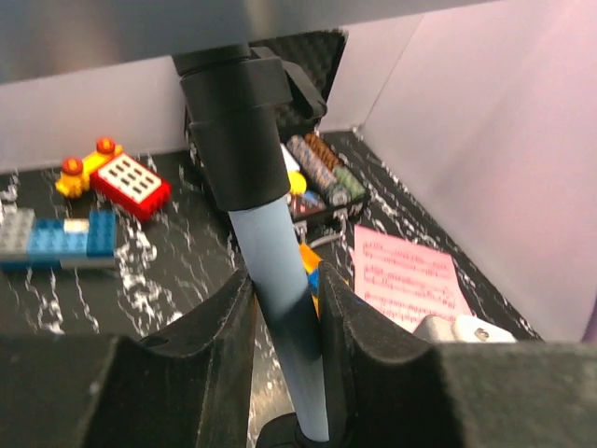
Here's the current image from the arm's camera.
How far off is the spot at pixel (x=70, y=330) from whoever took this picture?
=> About 0.428 meters.
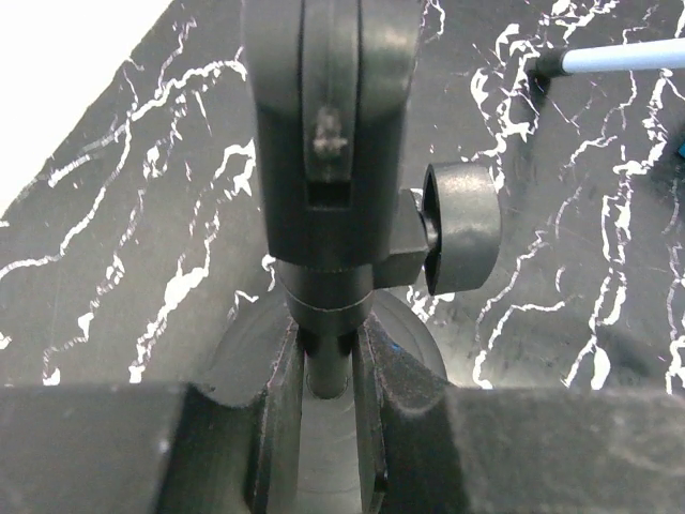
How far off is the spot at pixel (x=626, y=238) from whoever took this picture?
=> About 0.264 meters.
